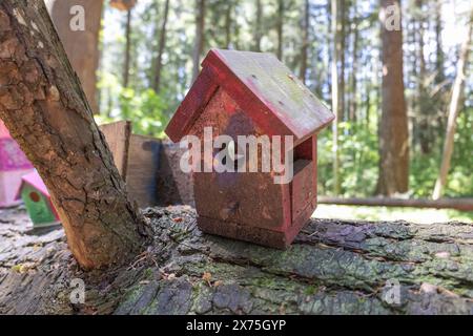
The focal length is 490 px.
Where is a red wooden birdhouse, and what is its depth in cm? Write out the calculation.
Position in the image: (261, 117)
Opposite edges: (240, 51), (265, 245)
Size in the image = sqrt((265 - 240)^2 + (245 - 51)^2) = 196 px
Physical size: about 21.0 cm
Distance from the camera = focal length * physical size / size in the image = 490 * 21.0 / 196 = 52.5 cm
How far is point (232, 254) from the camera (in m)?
0.53
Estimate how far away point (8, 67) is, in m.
0.49
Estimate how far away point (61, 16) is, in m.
0.73
